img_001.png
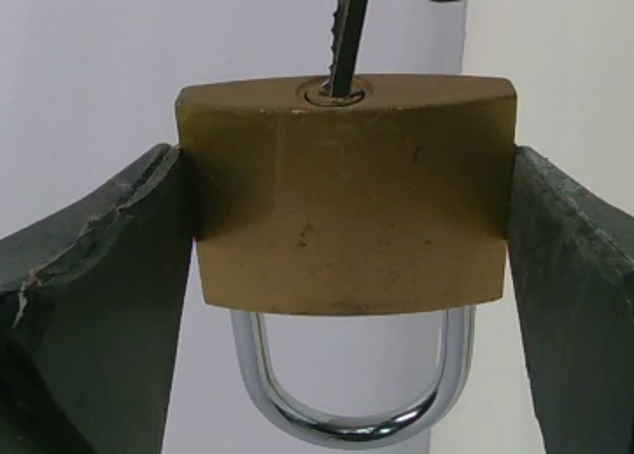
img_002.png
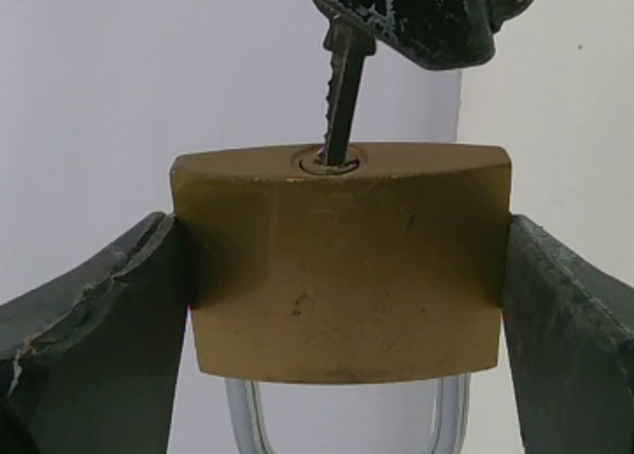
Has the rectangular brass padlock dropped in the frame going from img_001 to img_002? yes
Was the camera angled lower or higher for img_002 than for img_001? higher
